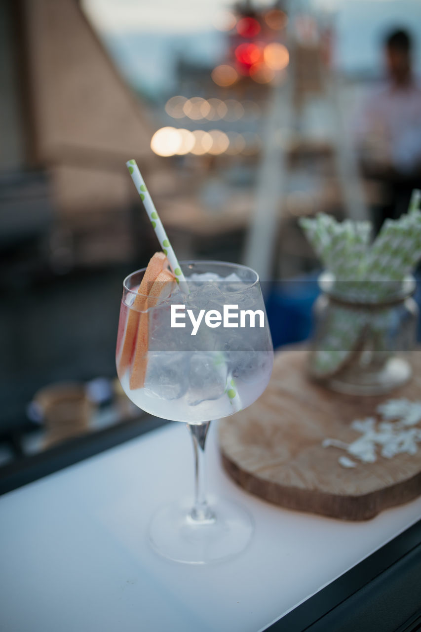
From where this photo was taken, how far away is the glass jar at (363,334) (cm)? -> 71.4 centimeters
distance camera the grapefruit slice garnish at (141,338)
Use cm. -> 51.5 centimeters
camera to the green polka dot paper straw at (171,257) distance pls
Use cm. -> 53.7 centimeters
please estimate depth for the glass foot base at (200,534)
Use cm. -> 57.9 centimeters
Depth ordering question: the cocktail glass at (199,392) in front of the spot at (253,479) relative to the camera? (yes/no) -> Yes
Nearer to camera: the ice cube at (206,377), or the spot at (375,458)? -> The ice cube at (206,377)
